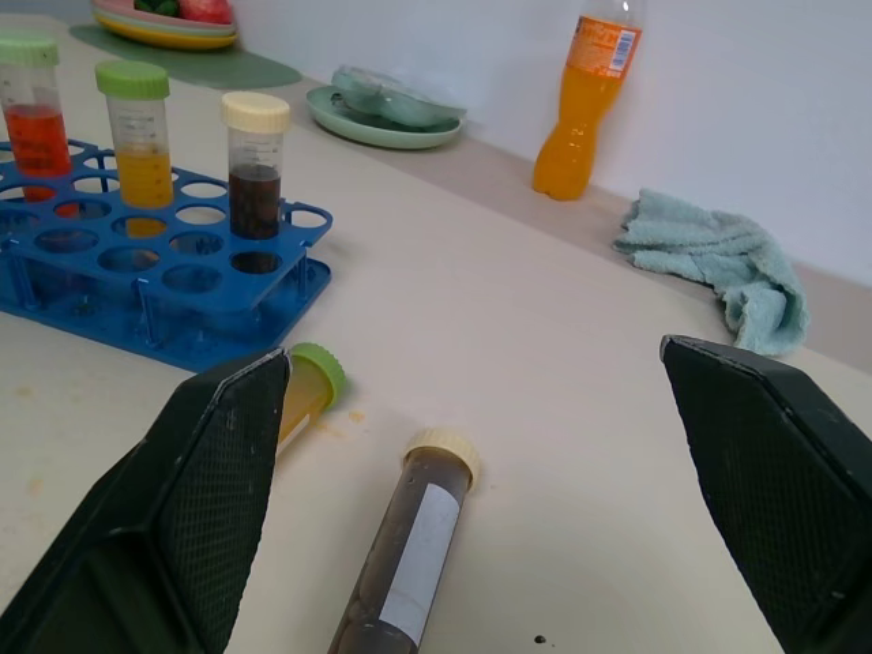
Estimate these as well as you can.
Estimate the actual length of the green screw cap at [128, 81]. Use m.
Roughly 0.034m at its longest.

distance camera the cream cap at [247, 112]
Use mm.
266mm or so.

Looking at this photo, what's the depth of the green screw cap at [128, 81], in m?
0.269m or so.

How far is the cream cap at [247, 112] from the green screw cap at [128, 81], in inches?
Looks like 2.5in.

